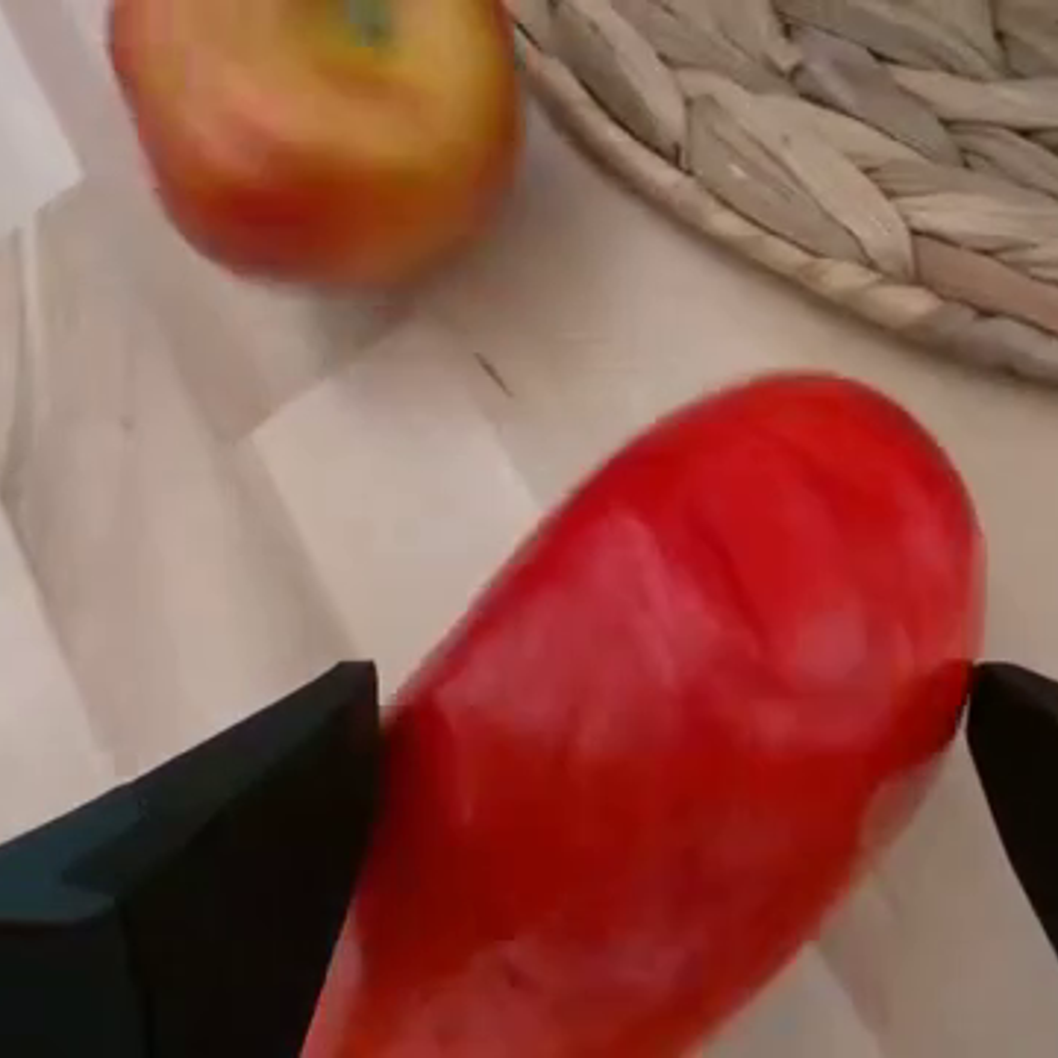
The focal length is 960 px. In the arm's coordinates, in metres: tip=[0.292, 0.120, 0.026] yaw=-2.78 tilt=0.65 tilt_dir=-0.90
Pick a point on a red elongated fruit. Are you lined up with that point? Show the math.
Red elongated fruit: pixel (668, 739)
Spot straight below the gripper: (693, 701)
Error right in the image ~ 0.000 m
Error up in the image ~ -0.004 m
Image right, in the arm's axes = (cos(yaw), sin(yaw)) = (cos(-2.78), sin(-2.78)) = (-0.935, -0.354)
Image up, in the arm's axes = (-sin(yaw), cos(yaw)) = (0.354, -0.935)
Move = error right * image right + error up * image up = 0.000 * (-0.935, -0.354) + (-0.004) * (0.354, -0.935) = (-0.001, 0.004) m
Target = tip + move = (0.292, 0.120) + (-0.001, 0.004) = (0.291, 0.124) m
Distance to move = sqrt((-0.001)**2 + 0.004**2) = 0.004 m
Lined up (within 0.02 m)? 0.004 < 0.02, so yes
